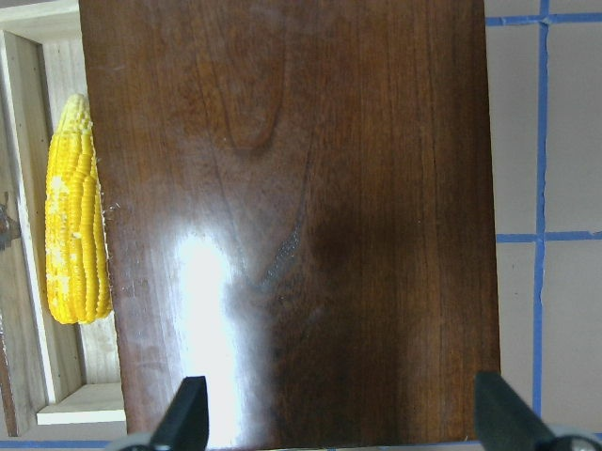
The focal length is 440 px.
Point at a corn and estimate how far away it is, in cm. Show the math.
Location: (76, 226)
Edges: (60, 116), (81, 323)
Size in pixels = √((81 - 60)² + (323 - 116)²) = 208 px
Real size ≈ 17.2 cm
Distance from the camera = focal length · real size / size in pixels = 440 · 17.2 / 208 = 36.4 cm
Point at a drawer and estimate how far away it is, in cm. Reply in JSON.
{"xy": [28, 141], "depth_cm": 36.7}
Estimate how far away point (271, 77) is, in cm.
27.7
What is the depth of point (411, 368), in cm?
29.4
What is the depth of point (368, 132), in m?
0.279
